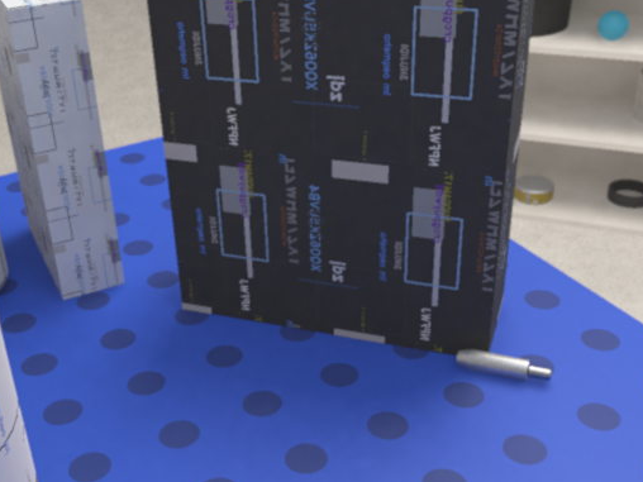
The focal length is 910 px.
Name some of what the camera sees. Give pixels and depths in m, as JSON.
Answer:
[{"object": "plug", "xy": [500, 364], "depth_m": 0.441}, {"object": "box", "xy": [53, 122], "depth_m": 0.461}]

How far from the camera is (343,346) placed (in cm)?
47.0

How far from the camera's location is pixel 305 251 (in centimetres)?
45.6

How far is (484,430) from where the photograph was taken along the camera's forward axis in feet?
1.358

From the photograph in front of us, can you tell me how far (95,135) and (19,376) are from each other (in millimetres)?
131

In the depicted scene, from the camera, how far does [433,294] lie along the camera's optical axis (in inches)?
17.57

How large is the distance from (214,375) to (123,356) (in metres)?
0.052

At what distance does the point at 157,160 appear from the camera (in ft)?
2.200

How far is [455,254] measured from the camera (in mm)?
432

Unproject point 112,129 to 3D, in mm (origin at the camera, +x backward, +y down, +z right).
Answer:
(-2456, -304, -570)

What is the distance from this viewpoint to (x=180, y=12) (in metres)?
0.412

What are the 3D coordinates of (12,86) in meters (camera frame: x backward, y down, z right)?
(-0.480, -0.083, -0.165)

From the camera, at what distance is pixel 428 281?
0.444 metres
